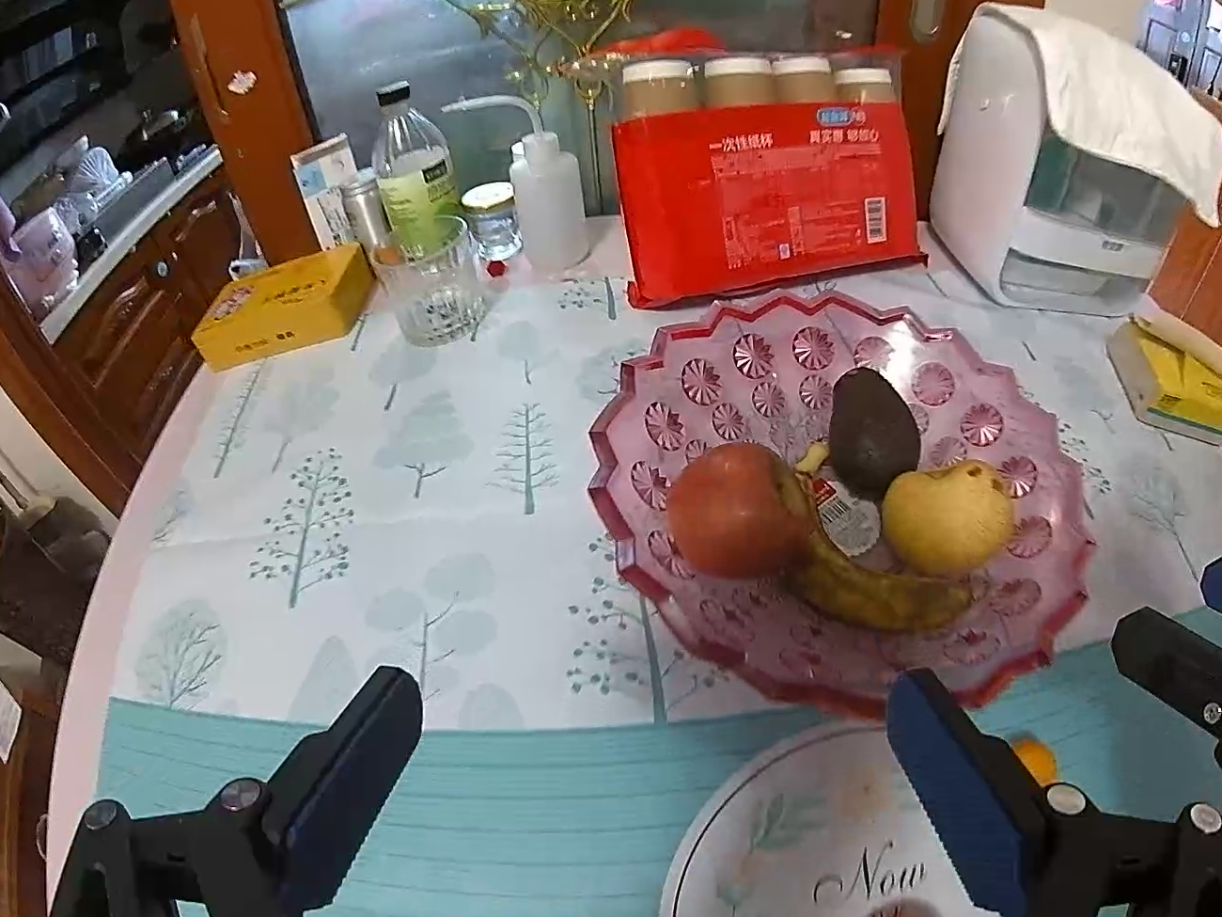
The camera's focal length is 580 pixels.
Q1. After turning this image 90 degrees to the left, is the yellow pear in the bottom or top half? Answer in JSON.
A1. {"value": "top"}

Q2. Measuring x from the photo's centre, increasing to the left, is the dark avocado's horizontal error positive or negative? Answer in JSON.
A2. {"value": "negative"}

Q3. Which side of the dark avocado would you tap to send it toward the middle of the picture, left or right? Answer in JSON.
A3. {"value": "right"}

